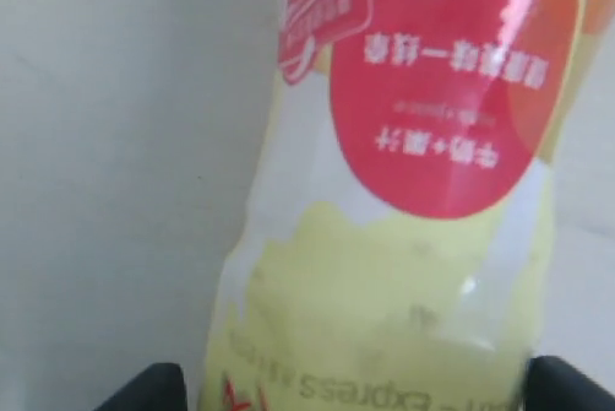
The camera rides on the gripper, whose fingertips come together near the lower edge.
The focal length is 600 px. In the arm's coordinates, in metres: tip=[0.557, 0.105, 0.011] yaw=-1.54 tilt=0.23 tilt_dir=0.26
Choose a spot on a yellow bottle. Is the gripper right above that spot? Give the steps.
Yellow bottle: at (399, 308)
Going straight down, the gripper lands at: (356, 407)
Offset right in the picture ≈ 0.007 m
Offset up in the picture ≈ 0.028 m
Picture right, in the arm's axes = (cos(yaw), sin(yaw)) = (cos(-1.54), sin(-1.54)) = (0.031, -1.000)
Picture up, in the arm's axes = (-sin(yaw), cos(yaw)) = (1.000, 0.031)
Move = offset right × picture right + offset up × picture up = 0.007 × (0.031, -1.000) + 0.028 × (1.000, 0.031) = (0.028, -0.006) m
Goal = tip + move = (0.557, 0.105) + (0.028, -0.006) = (0.585, 0.099) m
Length of the move = √(0.028² + (-0.006)²) = 0.029 m
Lined up (within 0.02 m)? 0.029 ≥ 0.02, so no
